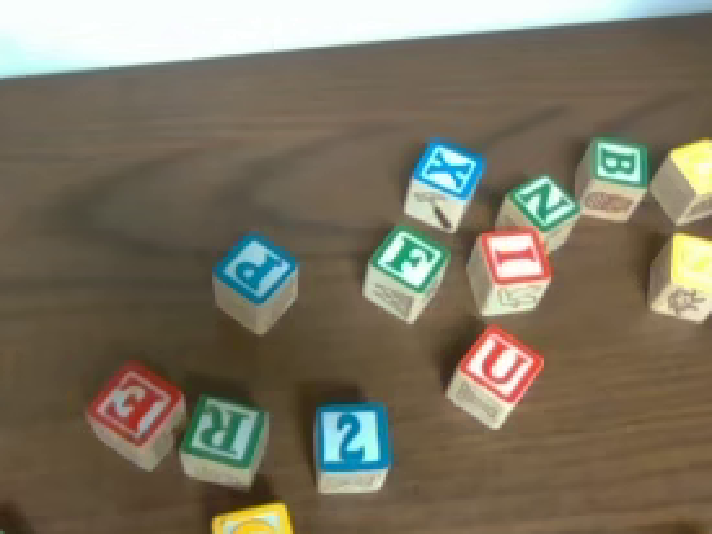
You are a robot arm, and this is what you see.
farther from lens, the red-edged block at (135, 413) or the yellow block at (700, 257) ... The yellow block
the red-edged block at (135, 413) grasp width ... 3.7 centimeters
